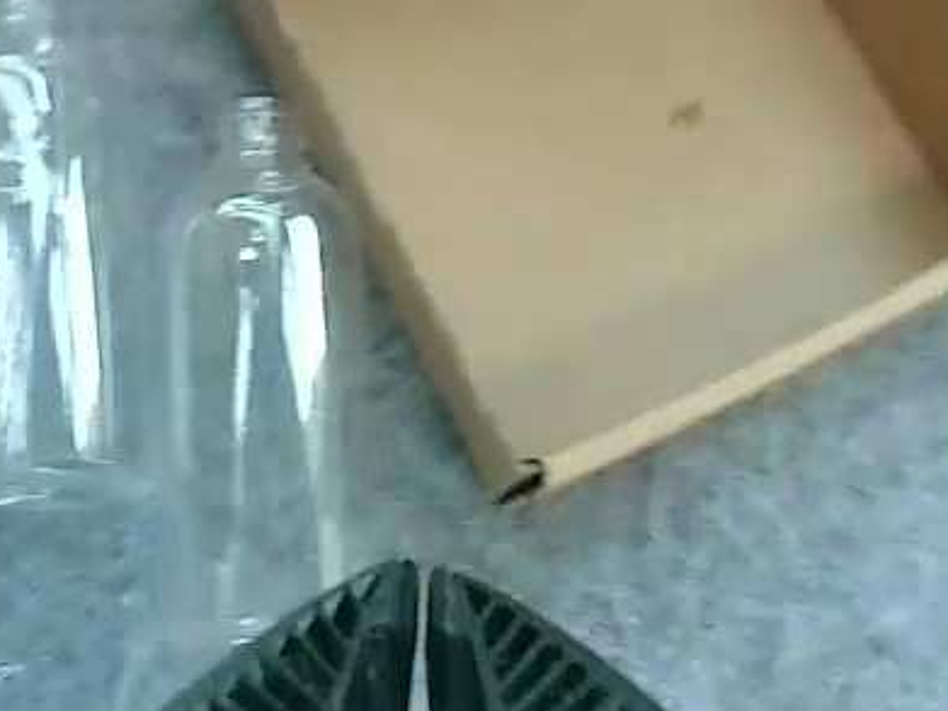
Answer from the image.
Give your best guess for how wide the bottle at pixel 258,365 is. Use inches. 1.6 in
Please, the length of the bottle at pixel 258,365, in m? 0.118 m
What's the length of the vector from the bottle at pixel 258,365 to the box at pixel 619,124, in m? 0.107 m
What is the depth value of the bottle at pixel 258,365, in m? 0.240 m
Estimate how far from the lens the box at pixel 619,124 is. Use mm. 272 mm
